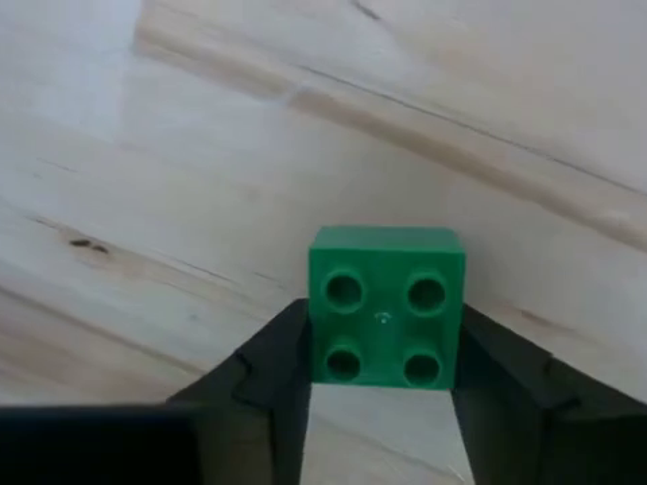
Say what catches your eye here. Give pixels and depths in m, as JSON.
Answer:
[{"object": "small green brick", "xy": [386, 309], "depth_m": 0.088}]

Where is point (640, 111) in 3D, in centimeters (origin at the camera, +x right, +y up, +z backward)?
(6.6, 2.7, -8.8)

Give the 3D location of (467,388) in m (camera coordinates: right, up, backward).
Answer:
(0.028, -0.029, -0.086)

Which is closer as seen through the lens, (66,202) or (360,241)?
(360,241)

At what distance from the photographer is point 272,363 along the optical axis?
72 mm

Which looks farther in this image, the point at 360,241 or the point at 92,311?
the point at 92,311

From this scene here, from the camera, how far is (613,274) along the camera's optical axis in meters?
0.098

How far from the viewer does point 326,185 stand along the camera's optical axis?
0.104 metres

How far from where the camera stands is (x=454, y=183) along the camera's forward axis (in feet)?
0.323

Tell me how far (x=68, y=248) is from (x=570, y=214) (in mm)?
127

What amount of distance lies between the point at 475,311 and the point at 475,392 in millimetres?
20

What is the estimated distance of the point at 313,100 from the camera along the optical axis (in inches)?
3.90

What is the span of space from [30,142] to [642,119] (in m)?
0.143

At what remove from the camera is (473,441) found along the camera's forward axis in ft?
0.274

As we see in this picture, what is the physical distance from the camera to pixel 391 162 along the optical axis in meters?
0.100

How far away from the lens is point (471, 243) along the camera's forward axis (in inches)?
4.00

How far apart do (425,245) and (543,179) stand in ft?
0.108
